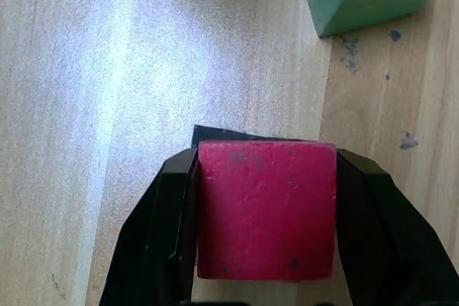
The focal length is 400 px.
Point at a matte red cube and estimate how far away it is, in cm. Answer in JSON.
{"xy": [266, 213], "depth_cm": 11.6}
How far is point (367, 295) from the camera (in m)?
0.093
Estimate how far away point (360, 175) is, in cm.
10.6
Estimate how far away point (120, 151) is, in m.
0.155
